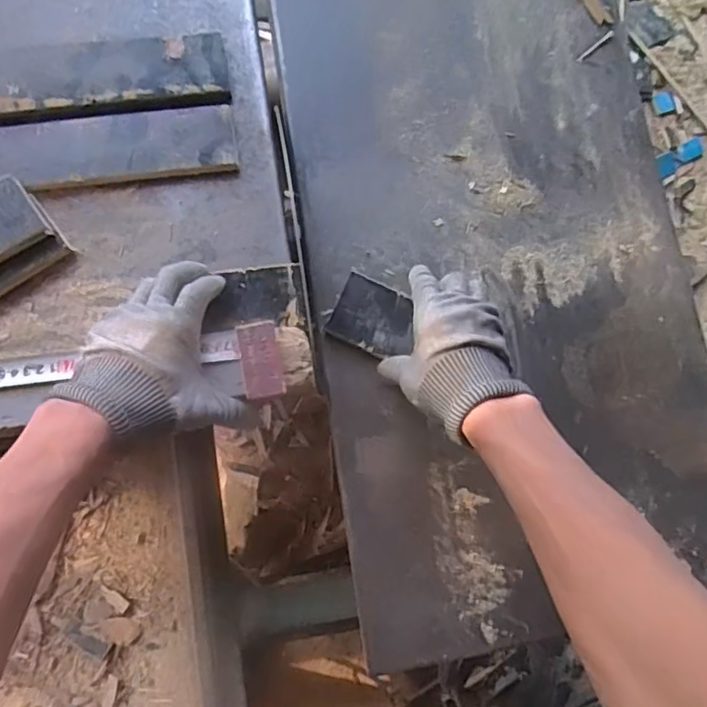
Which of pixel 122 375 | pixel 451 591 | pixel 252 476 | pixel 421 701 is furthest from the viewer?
pixel 421 701

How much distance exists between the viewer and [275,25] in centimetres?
61.7

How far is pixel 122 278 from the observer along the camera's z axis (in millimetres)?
558

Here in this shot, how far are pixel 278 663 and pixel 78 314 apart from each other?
89.5 centimetres

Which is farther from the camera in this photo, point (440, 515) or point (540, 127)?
point (540, 127)

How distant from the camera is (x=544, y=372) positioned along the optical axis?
576mm

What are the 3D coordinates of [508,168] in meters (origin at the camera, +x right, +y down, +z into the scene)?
(0.159, -0.188, 0.608)

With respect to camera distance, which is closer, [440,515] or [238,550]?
[440,515]

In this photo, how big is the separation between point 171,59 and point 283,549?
0.767 m

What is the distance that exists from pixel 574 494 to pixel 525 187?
366 mm

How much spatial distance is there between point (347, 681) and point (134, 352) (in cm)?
99.6

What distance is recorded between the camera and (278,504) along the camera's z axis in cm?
101.0

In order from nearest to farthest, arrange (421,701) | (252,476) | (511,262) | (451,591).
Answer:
(451,591) < (511,262) < (252,476) < (421,701)

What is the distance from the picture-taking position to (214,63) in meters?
0.580

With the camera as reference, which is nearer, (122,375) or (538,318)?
(122,375)

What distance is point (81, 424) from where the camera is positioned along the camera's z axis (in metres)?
0.393

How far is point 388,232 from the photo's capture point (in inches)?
23.19

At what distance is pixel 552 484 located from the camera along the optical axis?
0.355 metres

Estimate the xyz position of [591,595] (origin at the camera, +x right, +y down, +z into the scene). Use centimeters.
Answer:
(12.2, 12.5, 30.6)

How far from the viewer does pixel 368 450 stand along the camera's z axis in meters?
0.551

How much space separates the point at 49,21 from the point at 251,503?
71.8 centimetres

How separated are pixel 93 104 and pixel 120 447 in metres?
0.328

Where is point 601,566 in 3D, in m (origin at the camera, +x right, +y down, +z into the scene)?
(0.128, 0.110, 0.307)
